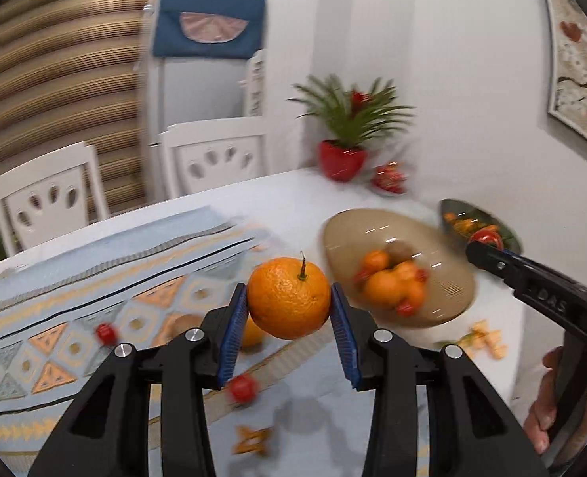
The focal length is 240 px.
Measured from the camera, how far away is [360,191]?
726mm

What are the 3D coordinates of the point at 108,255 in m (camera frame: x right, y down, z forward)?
(-0.326, 0.033, 0.341)

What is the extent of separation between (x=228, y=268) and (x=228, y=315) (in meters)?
0.278

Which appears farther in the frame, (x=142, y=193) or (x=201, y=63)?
(x=142, y=193)

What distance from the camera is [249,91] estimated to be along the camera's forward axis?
80.6 cm

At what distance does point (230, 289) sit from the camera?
326 mm

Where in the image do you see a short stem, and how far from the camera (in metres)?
[303,273], 0.106 metres

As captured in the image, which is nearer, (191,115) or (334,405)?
(334,405)

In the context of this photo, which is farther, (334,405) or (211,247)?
(211,247)

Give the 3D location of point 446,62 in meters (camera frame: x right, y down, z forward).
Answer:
(0.456, -0.508, 0.471)

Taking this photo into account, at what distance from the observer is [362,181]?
804 mm

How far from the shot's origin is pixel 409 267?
370 mm

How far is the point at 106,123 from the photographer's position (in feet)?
3.694

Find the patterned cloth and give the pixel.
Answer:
[69, 292]

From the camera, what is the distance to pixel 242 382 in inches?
7.97

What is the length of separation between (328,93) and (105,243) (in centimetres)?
67.5

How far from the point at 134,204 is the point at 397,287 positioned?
1.815 metres

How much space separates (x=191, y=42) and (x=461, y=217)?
119.2 centimetres

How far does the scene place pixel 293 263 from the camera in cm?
11.2
